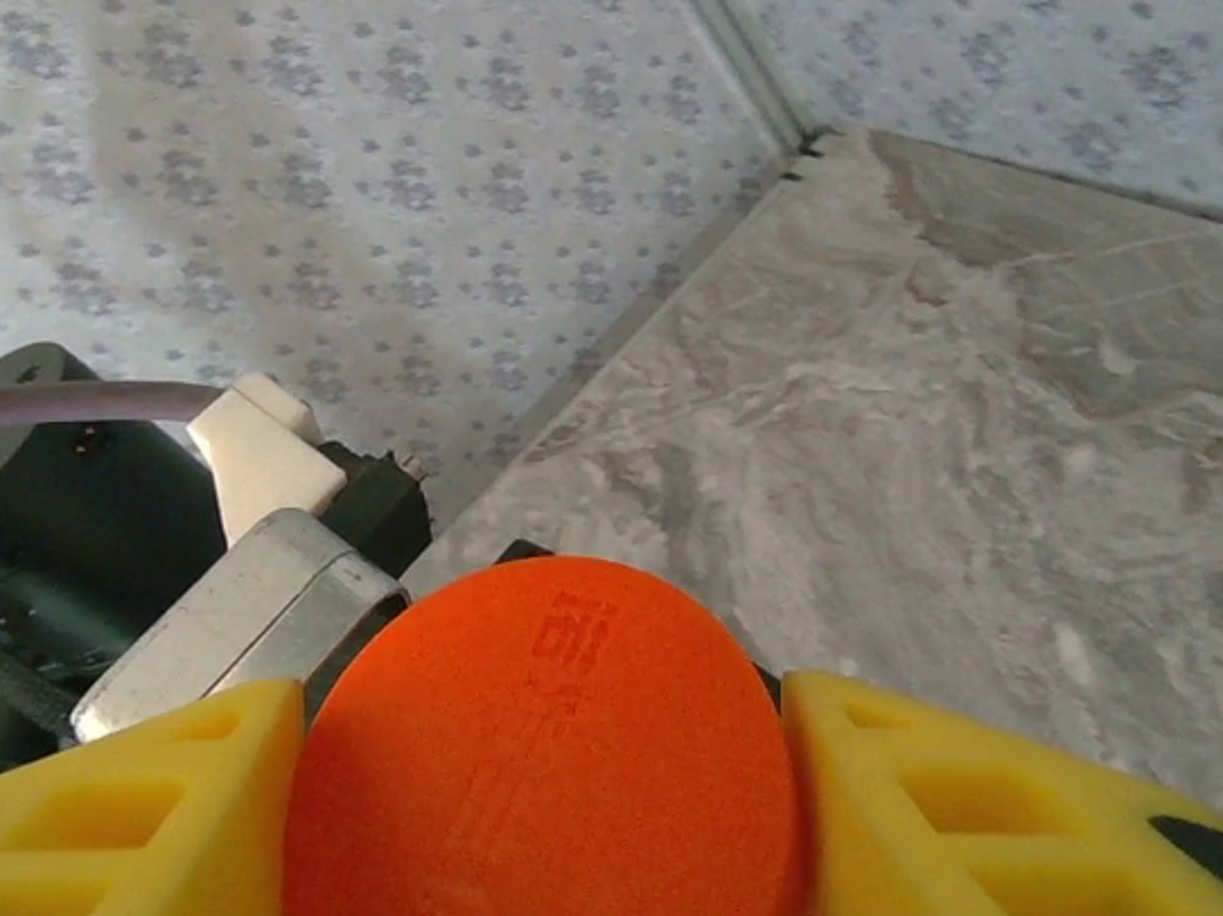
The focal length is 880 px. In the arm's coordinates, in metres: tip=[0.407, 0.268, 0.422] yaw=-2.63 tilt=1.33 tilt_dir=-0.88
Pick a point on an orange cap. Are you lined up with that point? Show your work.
Orange cap: at (551, 752)
Where the gripper would land if it went straight down: (541, 724)
Gap right in the picture ≈ 0.008 m
Gap up in the picture ≈ -0.009 m
Picture right, in the arm's axes = (cos(yaw), sin(yaw)) = (cos(-2.63), sin(-2.63)) = (-0.872, -0.490)
Picture up, in the arm's axes = (-sin(yaw), cos(yaw)) = (0.490, -0.872)
Move = gap right × picture right + gap up × picture up = 0.008 × (-0.872, -0.490) + (-0.009) × (0.490, -0.872) = (-0.011, 0.004) m
New position = tip + move = (0.407, 0.268) + (-0.011, 0.004) = (0.396, 0.272) m
Length of the move = √((-0.011)² + 0.004²) = 0.012 m
Lined up (within 0.02 m)? 0.012 < 0.02, so yes
